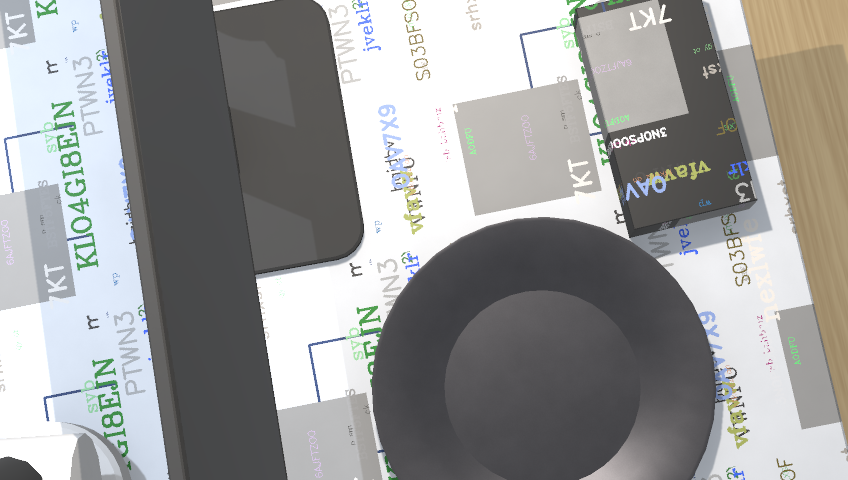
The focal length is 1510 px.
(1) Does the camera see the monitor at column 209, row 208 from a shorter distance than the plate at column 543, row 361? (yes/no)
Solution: Yes.
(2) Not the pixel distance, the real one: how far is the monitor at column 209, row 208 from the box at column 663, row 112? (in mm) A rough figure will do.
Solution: 394 mm or so.
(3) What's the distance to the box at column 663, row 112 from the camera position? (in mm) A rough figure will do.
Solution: Close to 1168 mm.
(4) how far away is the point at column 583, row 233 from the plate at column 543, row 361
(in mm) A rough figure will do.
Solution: It comes to 105 mm.
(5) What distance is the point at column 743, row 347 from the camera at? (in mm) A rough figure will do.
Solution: Roughly 1179 mm.
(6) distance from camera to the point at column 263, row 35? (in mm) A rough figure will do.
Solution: 1225 mm.
